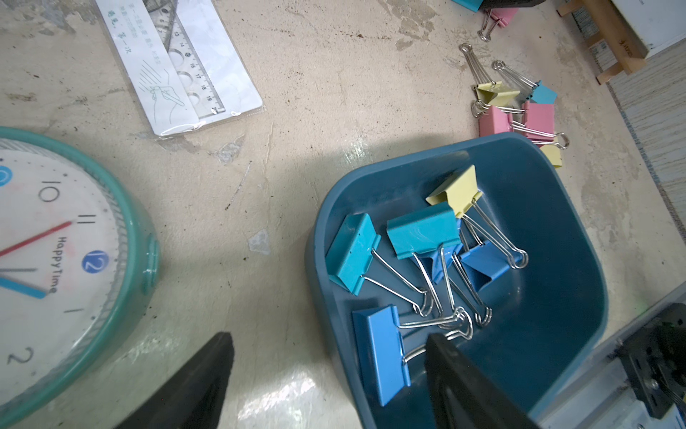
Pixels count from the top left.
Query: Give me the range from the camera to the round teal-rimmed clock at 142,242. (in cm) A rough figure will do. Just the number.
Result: 12
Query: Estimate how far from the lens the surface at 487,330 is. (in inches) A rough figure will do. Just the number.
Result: 9
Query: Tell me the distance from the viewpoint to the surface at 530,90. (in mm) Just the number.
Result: 339
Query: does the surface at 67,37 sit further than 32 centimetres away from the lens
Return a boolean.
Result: False
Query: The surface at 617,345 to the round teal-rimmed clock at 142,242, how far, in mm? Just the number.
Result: 479
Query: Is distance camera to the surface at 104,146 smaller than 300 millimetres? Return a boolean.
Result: True
